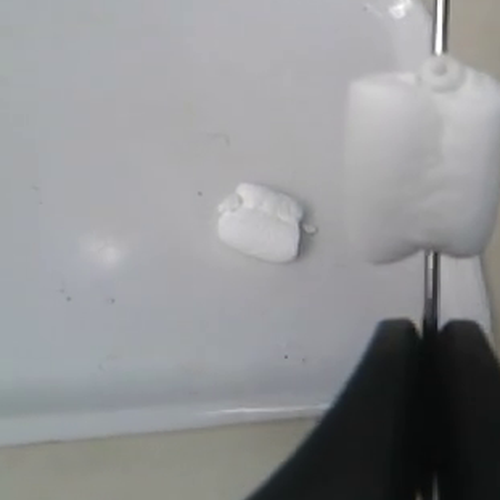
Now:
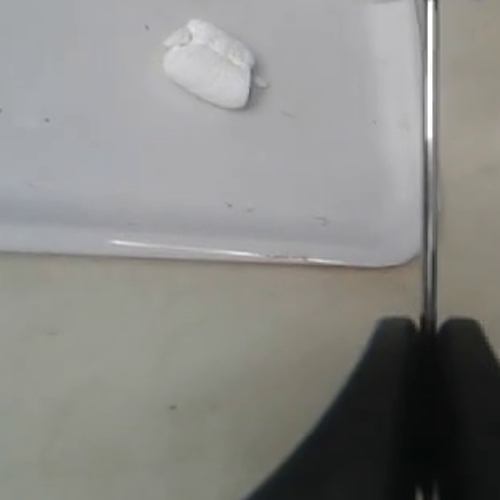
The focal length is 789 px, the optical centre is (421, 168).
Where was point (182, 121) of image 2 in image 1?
[237, 281]
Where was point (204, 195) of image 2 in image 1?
[262, 352]
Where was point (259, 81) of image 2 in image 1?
[308, 228]
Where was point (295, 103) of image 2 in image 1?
[343, 245]
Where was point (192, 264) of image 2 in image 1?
[253, 424]
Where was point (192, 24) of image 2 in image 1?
[241, 189]
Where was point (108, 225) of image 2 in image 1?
[173, 398]
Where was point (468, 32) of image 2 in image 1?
out of view
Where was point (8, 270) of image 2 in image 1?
[85, 455]
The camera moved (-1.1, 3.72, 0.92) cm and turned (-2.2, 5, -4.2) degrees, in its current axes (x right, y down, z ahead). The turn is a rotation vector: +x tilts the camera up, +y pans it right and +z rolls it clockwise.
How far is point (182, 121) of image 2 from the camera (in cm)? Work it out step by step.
Same point in image 1: (237, 281)
Lens distortion: small
With the camera's turn undone = (237, 281) rotated by (2.2, -5, 4.2) degrees = (157, 236)
Parallax in y = 236 − 121 = 115 px
Pixels from centre = 236 − 168 = 68 px
Depth = (focal length × move down − pixels from centre × move ahead) / parallax = (789 × 3.72 − 68 × 0.92) / 115 = (2935.08 − 62.56) / 115 = 2872.52 / 115 = 25.0 cm
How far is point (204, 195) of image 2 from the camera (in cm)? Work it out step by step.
Same point in image 1: (262, 352)
Lens distortion: small
With the camera's turn undone = (262, 352) rotated by (2.2, -5, 4.2) degrees = (178, 309)
Parallax in y = 309 − 195 = 114 px
Pixels from centre = 309 − 168 = 141 px
Depth = (focal length × move down − pixels from centre × move ahead) / parallax = (789 × 3.72 − 141 × 0.92) / 114 = (2935.08 − 129.72) / 114 = 2805.36 / 114 = 24.6 cm
